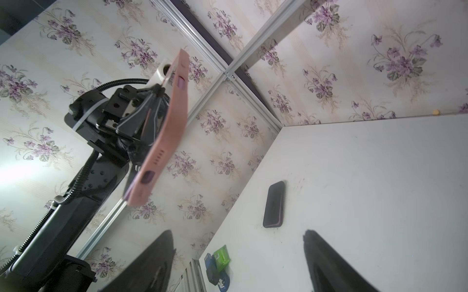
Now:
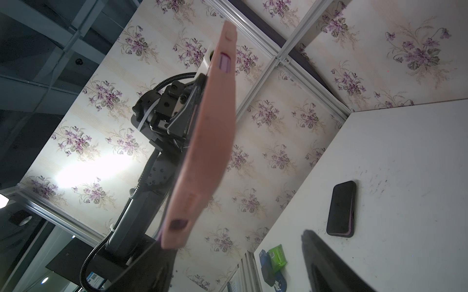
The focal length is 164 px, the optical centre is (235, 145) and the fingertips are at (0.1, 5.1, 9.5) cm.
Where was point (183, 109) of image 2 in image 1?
[136, 111]
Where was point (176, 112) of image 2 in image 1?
[128, 113]
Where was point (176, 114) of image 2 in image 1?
[128, 115]
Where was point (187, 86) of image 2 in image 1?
[140, 91]
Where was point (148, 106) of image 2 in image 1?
[89, 106]
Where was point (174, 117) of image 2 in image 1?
[125, 118]
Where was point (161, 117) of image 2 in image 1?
[109, 117]
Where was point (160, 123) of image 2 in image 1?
[108, 122]
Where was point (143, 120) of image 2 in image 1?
[82, 119]
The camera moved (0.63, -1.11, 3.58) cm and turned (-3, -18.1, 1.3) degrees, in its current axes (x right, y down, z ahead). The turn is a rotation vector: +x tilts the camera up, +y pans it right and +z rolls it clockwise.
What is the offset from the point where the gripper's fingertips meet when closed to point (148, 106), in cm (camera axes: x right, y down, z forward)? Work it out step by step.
Same point in image 1: (89, 106)
Lens distortion: small
Corrected for the turn = (89, 106) rotated by (3, 18.1, -1.3) degrees = (162, 107)
Parallax in x = 162 − 148 = 14 px
Pixels from centre = 162 − 235 = -73 px
Depth = (focal length × move right − pixels from centre × move ahead) ÷ parallax = (164 × 0.63 − (-73) × 3.58) ÷ 14 = (103.32 − (-261.34)) ÷ 14 = 364.66 ÷ 14 = 26.0 cm
Right of the camera ≈ -13.8 cm
Down from the camera ≈ -5.7 cm
Offset = (right, down, depth) − fingertips = (-13.8, -5.7, 26.0) − (0.1, 5.1, 9.5) = (-13.9, -10.8, 16.5) cm
Between the fingers? no
